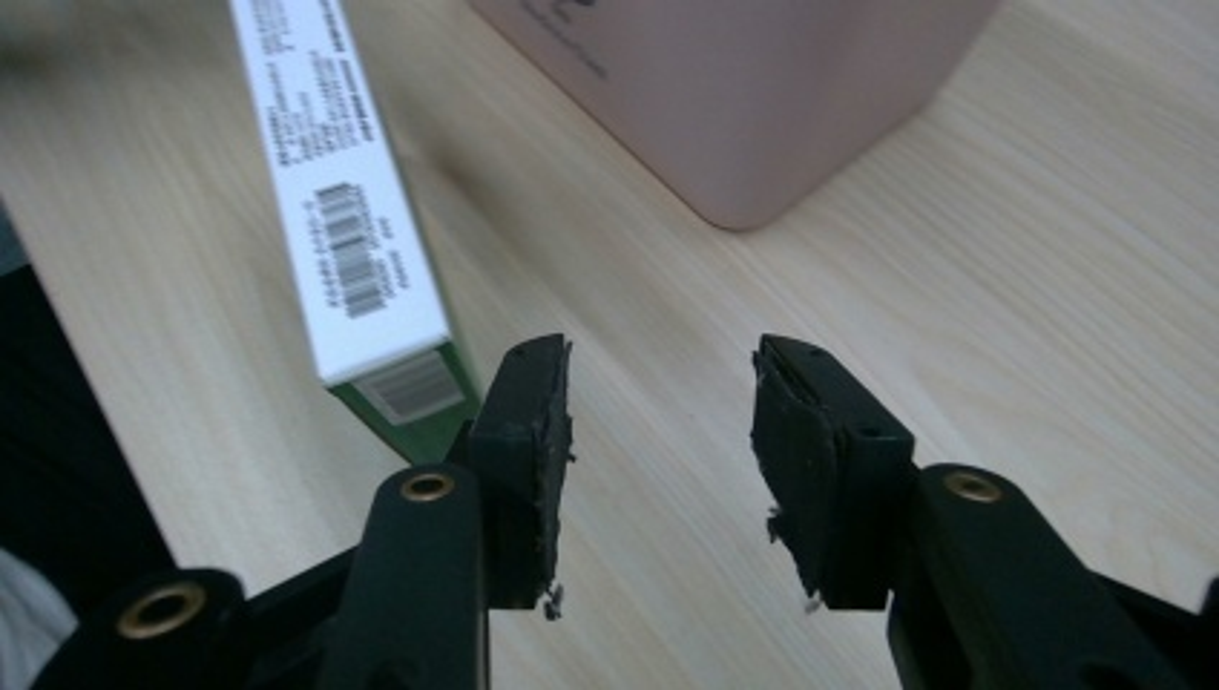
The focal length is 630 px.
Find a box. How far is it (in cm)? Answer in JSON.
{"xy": [386, 355], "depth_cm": 12.2}
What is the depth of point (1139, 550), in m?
0.207
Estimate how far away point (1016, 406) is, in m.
0.226
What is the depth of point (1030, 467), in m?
0.217
